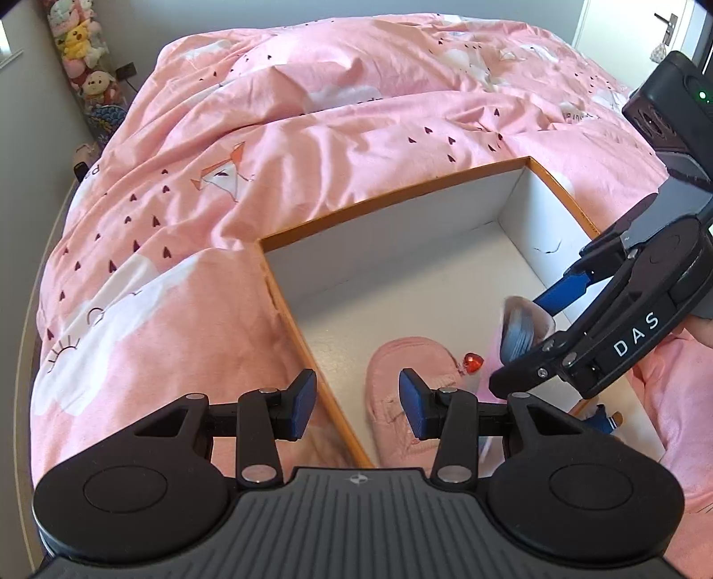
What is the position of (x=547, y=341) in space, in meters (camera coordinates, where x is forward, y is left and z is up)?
(0.136, -0.088, -0.020)

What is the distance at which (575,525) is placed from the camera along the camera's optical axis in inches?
1.49

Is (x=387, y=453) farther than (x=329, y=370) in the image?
No

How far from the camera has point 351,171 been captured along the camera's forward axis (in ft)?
1.32

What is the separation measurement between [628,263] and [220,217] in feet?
1.24

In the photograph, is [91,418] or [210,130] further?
[210,130]

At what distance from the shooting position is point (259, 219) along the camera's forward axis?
1.172 feet

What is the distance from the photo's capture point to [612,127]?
47.4 cm

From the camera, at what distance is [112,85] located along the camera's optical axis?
1.13 meters

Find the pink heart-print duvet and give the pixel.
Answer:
[312, 134]

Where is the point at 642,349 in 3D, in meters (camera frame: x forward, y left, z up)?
(0.090, -0.107, -0.019)

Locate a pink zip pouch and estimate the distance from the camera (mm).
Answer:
(416, 358), 304 mm

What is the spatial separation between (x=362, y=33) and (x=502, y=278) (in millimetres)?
511

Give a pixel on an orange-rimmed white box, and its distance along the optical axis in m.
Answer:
[392, 209], 0.271 m

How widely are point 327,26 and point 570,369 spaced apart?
2.250ft

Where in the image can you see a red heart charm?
(473, 362)

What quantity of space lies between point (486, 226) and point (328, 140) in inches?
9.52

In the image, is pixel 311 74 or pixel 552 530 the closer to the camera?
pixel 552 530

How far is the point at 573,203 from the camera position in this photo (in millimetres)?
275

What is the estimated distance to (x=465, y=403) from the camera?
9.3cm

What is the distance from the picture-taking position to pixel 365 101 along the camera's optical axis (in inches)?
20.48
